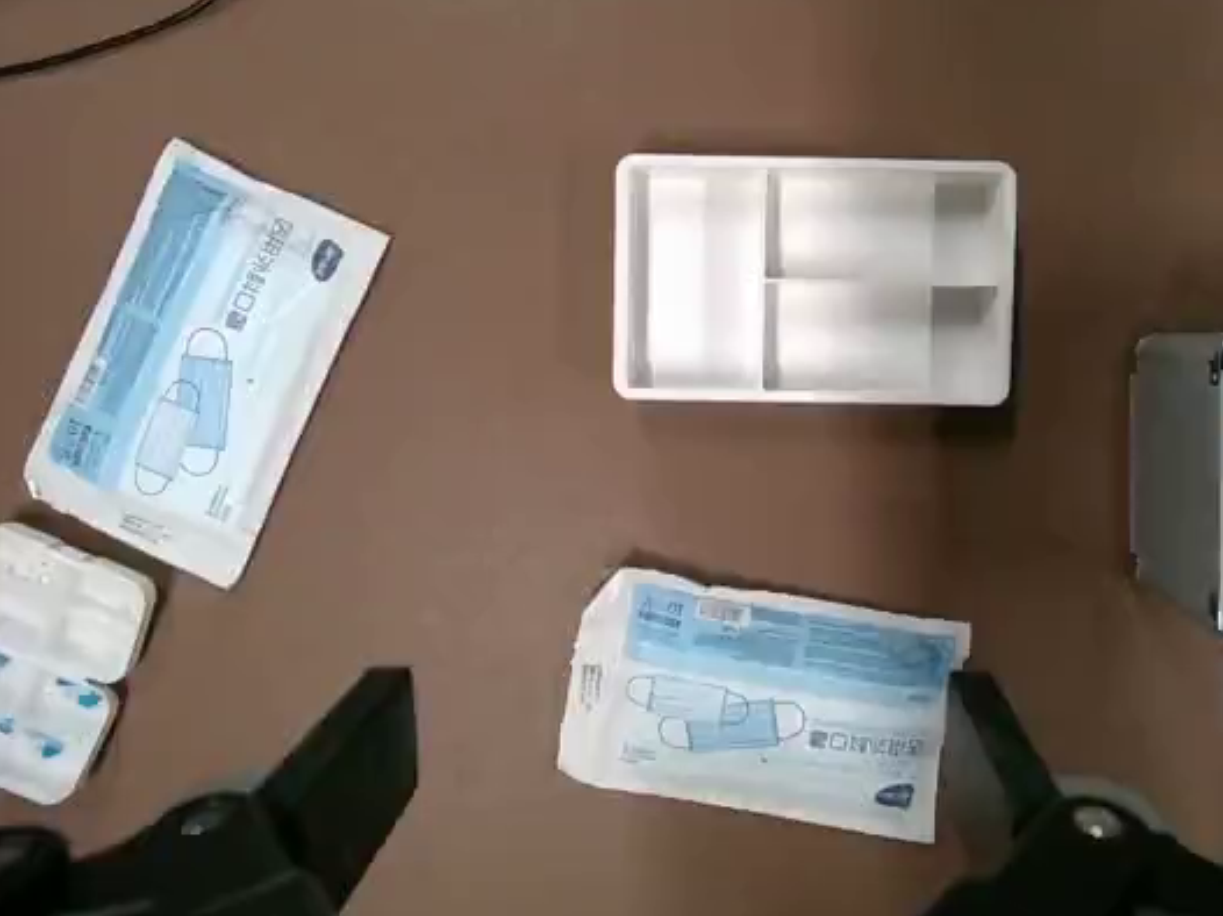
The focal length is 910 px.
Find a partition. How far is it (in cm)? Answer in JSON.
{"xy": [814, 277], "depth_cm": 56.4}
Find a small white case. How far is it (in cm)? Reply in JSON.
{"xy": [56, 659], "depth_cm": 56.9}
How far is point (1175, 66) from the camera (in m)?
0.560
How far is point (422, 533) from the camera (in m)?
0.574
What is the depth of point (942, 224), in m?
0.564
